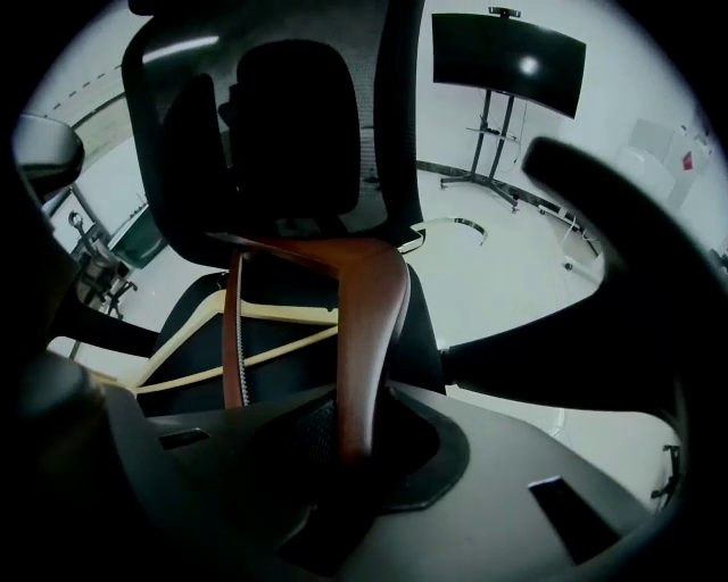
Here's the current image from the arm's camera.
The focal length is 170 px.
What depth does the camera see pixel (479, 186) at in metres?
~2.17 m
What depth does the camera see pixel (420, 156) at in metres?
~2.51 m
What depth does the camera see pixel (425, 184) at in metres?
~2.26 m
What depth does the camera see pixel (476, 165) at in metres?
~1.95 m
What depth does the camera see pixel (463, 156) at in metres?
~2.12 m
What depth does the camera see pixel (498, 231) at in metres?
~1.59 m
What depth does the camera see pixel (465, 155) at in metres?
~2.08 m
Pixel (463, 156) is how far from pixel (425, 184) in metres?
~0.90 m
